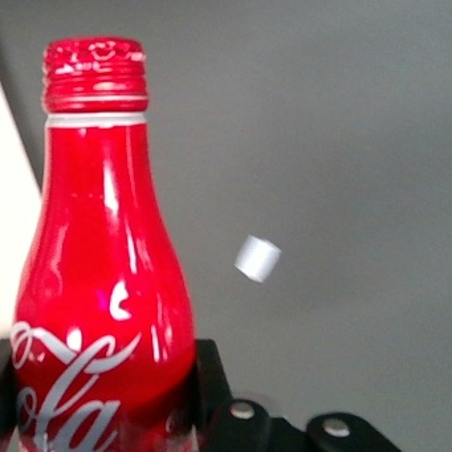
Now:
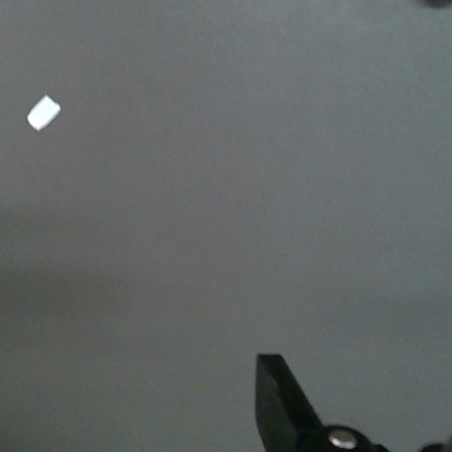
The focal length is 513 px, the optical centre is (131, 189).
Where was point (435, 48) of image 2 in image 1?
out of view
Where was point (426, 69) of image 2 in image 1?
out of view
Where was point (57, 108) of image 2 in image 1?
[272, 243]
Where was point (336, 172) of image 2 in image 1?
out of view
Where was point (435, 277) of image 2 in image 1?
out of view
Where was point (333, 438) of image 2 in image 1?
on the gripper
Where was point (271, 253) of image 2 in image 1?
out of view
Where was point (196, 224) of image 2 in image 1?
out of view
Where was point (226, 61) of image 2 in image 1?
out of view
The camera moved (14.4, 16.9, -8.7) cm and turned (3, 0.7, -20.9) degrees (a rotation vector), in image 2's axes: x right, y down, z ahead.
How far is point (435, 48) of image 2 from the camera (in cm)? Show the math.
Match in image 1: out of view, so can't triangulate
Depth ≈ 45.3 cm
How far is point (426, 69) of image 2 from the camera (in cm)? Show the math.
Match in image 1: out of view, so can't triangulate
Depth ≈ 45.7 cm
